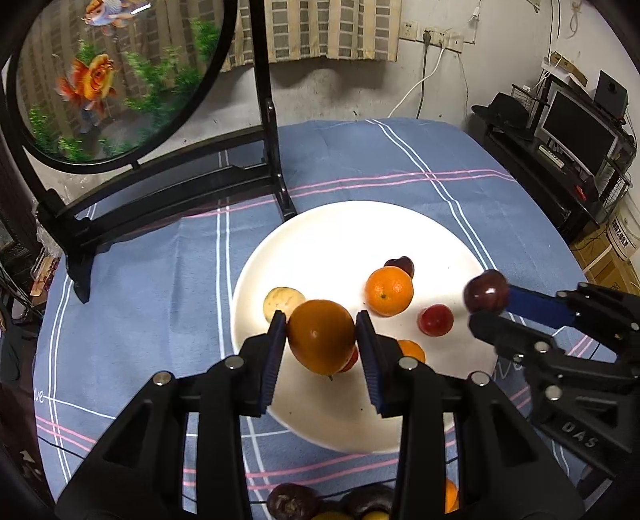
Q1. How far away from the viewer does the tangerine at [389, 291] sit? Tell me briefly.
A1. It's about 206 mm away.

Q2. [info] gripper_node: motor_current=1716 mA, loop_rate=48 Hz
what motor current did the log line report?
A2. 1716 mA

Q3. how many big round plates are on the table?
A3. just one

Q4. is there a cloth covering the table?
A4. yes, there is

Q5. Between the surface at [260, 377] and the orange fruit at [321, 337], what's the distance? Tell me briefly.
A5. 39 mm or so.

Q6. Note to self: check how much farther the white plate at [320, 239] is from the camera than the surface at [413, 383]. Tell me briefly.
A6. 201 mm more distance.

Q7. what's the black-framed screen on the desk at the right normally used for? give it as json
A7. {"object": "monitor", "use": "displaying output from a computer"}

